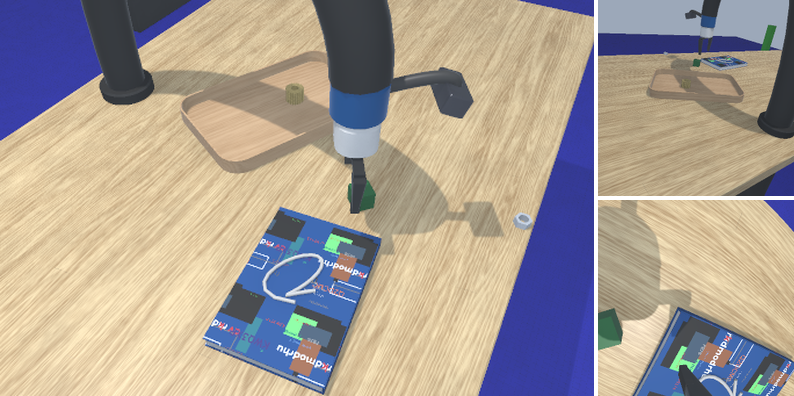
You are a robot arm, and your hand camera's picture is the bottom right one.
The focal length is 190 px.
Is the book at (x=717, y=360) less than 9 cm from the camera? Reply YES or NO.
NO
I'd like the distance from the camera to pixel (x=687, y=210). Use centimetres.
Roughly 18.2 cm from the viewpoint.
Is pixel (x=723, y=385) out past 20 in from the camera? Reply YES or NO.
NO
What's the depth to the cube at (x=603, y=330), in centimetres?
That's 15.4 cm.
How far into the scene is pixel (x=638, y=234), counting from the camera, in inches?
6.8 in or so.
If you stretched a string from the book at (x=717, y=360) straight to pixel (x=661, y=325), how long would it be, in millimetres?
My estimate is 74 mm.
